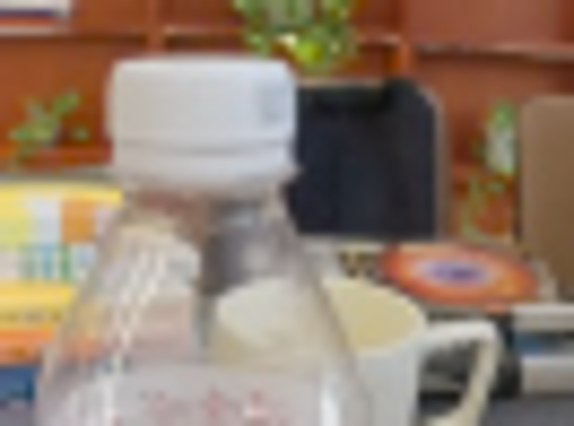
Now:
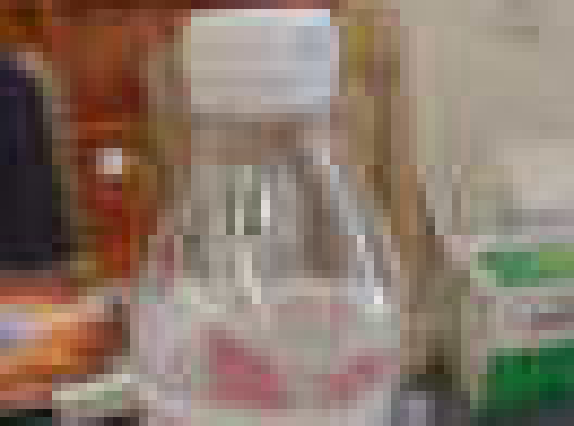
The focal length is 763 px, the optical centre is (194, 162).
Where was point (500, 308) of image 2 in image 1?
out of view
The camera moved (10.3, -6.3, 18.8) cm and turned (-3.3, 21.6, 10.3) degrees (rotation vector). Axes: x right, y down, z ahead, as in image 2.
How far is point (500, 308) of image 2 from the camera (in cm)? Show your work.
In image 1: out of view, so can't triangulate
Estimated depth: about 34.9 cm
